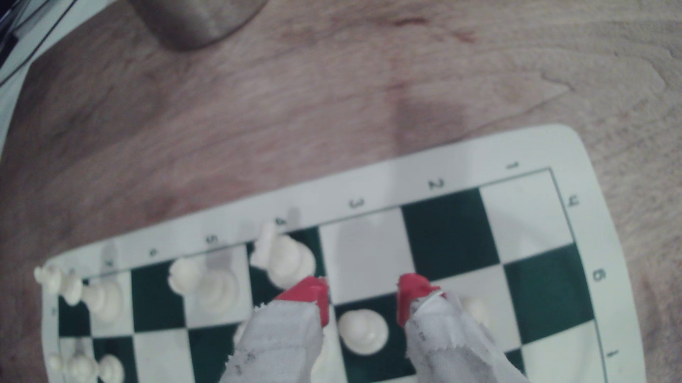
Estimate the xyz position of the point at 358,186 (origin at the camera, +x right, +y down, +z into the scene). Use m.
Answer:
(0.000, -0.007, 0.202)

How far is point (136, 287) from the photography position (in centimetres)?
20.2

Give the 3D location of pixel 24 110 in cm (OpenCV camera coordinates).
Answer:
(-34.2, -9.3, 30.3)

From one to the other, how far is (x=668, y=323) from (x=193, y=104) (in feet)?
0.95

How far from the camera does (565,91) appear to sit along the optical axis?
204 mm

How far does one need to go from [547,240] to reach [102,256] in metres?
0.23

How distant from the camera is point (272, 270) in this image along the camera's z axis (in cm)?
17.3

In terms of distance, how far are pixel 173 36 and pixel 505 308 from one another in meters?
0.26

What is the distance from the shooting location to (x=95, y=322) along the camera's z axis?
0.649ft

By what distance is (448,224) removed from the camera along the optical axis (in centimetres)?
18.7

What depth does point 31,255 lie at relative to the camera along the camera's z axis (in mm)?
228

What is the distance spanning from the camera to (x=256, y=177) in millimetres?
215

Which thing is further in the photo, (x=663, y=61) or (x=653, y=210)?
(x=663, y=61)

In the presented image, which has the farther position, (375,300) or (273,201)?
(273,201)

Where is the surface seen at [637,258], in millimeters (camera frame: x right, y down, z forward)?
(131, 27, 164)

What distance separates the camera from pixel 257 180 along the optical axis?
21.4cm

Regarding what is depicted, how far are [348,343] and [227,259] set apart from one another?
7.2 cm

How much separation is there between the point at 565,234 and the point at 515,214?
0.03 meters

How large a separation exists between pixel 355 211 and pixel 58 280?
0.491ft

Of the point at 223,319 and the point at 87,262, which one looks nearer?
the point at 223,319

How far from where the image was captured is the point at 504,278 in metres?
0.17
